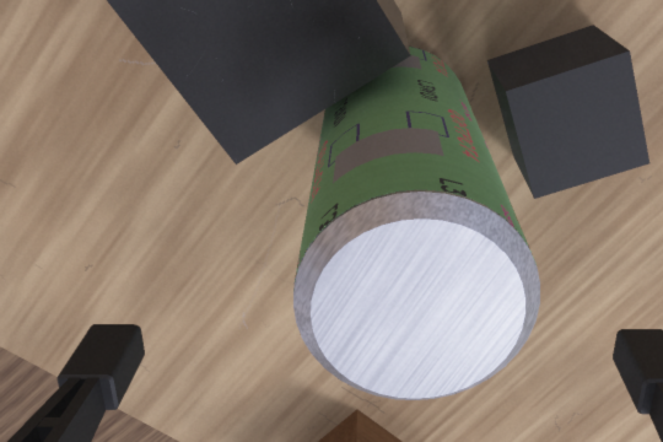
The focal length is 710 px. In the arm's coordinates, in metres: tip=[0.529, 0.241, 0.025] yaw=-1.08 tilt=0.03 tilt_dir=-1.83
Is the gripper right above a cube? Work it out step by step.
Cube: at (570, 109)
Spot straight below the gripper: (379, 297)
Gap right in the image ≈ 0.063 m
Gap up in the image ≈ 0.009 m
Image right, in the arm's axes = (cos(yaw), sin(yaw)) = (cos(-1.08), sin(-1.08)) = (0.471, -0.882)
Image up, in the arm's axes = (-sin(yaw), cos(yaw)) = (0.882, 0.471)
Move = gap right × image right + gap up × image up = 0.063 × (0.471, -0.882) + 0.009 × (0.882, 0.471) = (0.038, -0.051) m
Goal = tip + move = (0.529, 0.241) + (0.038, -0.051) = (0.567, 0.190) m
Distance to move = √(0.038² + (-0.051)²) = 0.064 m
Lined up (within 0.02 m)? 0.064 ≥ 0.02, so no
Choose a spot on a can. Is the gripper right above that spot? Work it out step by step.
Can: at (411, 242)
Spot straight below the gripper: (379, 297)
Gap right in the image ≈ 0.007 m
Gap up in the image ≈ 0.012 m
Image right, in the arm's axes = (cos(yaw), sin(yaw)) = (cos(-1.08), sin(-1.08)) = (0.471, -0.882)
Image up, in the arm's axes = (-sin(yaw), cos(yaw)) = (0.882, 0.471)
Move = gap right × image right + gap up × image up = 0.007 × (0.471, -0.882) + 0.012 × (0.882, 0.471) = (0.014, -0.001) m
Goal = tip + move = (0.529, 0.241) + (0.014, -0.001) = (0.543, 0.240) m
Distance to move = √(0.014² + (-0.001)²) = 0.014 m
Lined up (within 0.02 m)? 0.014 < 0.02, so yes
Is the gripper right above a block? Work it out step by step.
Block: at (265, 58)
Spot straight below the gripper: (379, 297)
Gap right in the image ≈ -0.030 m
Gap up in the image ≈ 0.032 m
Image right, in the arm's axes = (cos(yaw), sin(yaw)) = (cos(-1.08), sin(-1.08)) = (0.471, -0.882)
Image up, in the arm's axes = (-sin(yaw), cos(yaw)) = (0.882, 0.471)
Move = gap right × image right + gap up × image up = -0.030 × (0.471, -0.882) + 0.032 × (0.882, 0.471) = (0.014, 0.042) m
Goal = tip + move = (0.529, 0.241) + (0.014, 0.042) = (0.543, 0.283) m
Distance to move = √(0.014² + 0.042²) = 0.044 m
Lined up (within 0.02 m)? 0.044 ≥ 0.02, so no
